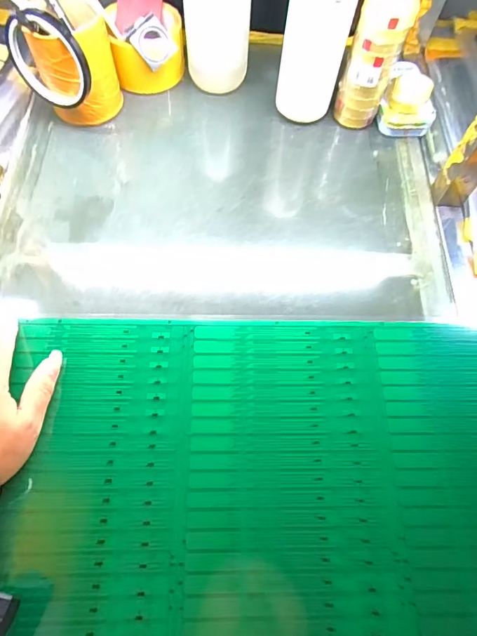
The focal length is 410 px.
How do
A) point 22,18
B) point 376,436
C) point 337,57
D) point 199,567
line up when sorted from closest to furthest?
1. point 199,567
2. point 376,436
3. point 22,18
4. point 337,57

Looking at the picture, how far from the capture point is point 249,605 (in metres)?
0.299

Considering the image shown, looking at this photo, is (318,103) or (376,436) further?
(318,103)

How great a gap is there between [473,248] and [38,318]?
433 mm

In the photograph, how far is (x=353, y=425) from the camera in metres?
0.350

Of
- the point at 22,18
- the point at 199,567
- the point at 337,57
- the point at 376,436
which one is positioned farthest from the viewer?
the point at 337,57

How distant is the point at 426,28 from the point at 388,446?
525mm

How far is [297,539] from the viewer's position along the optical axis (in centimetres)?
31.7

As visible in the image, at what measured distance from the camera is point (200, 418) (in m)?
0.348

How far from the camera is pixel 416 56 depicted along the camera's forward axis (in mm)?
556

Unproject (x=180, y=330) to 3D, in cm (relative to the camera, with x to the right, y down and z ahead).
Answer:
(-5.3, 1.1, 38.0)

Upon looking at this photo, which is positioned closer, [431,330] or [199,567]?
[199,567]

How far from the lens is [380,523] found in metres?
0.321

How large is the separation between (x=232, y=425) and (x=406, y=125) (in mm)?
397

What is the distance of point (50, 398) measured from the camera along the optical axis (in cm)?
34.2

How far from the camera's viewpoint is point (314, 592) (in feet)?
0.992

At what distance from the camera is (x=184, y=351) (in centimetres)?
37.1

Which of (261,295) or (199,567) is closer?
(199,567)

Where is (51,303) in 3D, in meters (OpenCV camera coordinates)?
(-0.176, -0.014, 0.391)

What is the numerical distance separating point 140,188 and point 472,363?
0.378 m

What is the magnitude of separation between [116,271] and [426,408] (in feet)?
1.026

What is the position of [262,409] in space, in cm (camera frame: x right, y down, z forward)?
(2.1, 7.8, 35.3)

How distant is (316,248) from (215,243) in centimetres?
10.4
